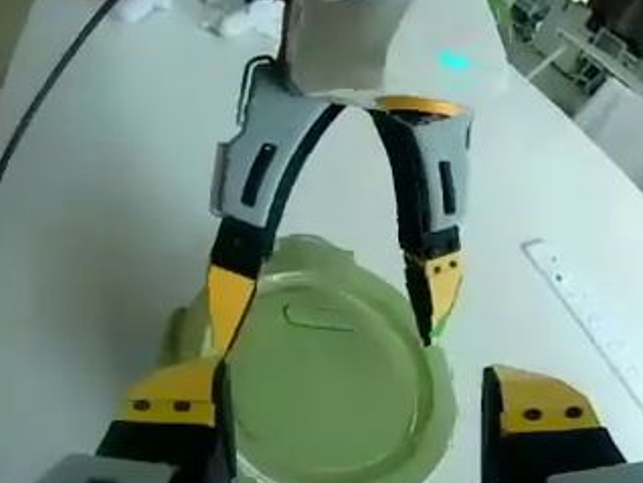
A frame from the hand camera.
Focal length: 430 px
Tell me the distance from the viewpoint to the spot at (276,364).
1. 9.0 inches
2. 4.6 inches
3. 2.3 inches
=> 1
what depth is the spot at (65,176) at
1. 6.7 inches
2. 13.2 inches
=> 2
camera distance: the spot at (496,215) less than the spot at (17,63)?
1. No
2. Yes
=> 1
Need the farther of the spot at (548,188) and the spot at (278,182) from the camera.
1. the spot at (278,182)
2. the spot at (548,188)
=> 2
